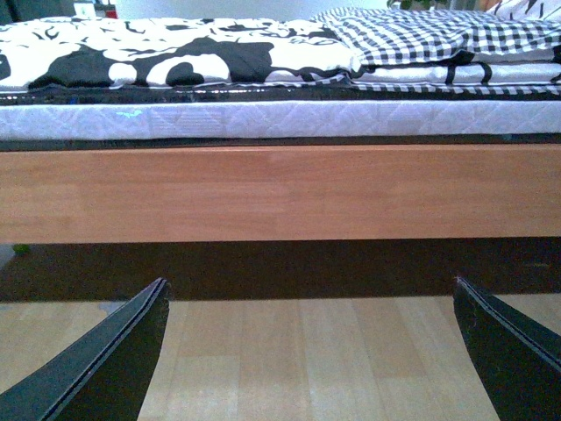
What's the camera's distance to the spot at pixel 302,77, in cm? 56.7
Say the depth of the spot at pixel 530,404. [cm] 7.3
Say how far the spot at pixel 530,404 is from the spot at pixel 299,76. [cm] 56.0
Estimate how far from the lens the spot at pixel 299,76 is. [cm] 56.6
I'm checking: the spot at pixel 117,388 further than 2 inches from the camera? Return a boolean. True
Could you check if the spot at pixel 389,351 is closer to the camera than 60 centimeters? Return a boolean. False
